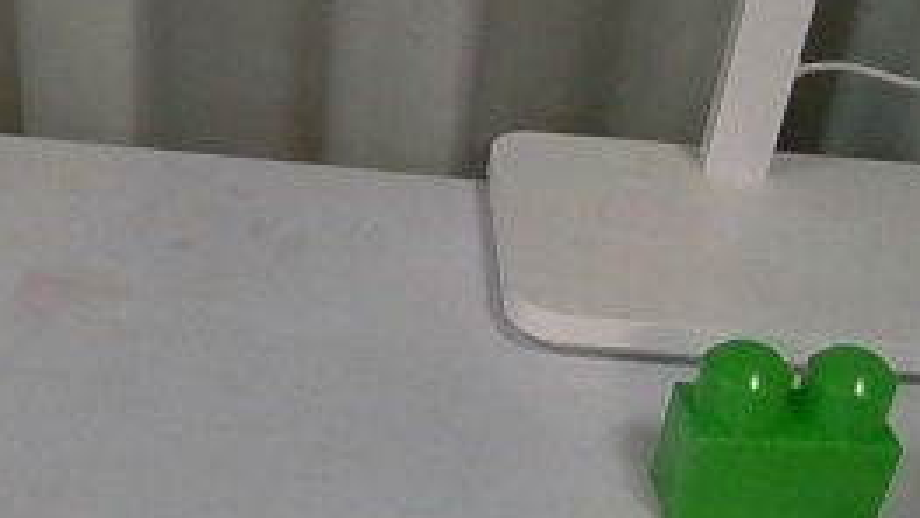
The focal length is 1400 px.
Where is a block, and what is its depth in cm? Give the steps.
Pixel: (764, 456)
Endpoints: (661, 433), (902, 448)
Apparent span = √((902 − 661)² + (448 − 433)²) = 241 px
True span ≈ 7.3 cm
Distance from the camera = focal length × true span / apparent span = 1400 × 7.3 / 241 = 42.4 cm
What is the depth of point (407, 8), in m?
0.669
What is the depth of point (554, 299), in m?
0.548
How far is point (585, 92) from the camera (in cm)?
71.3
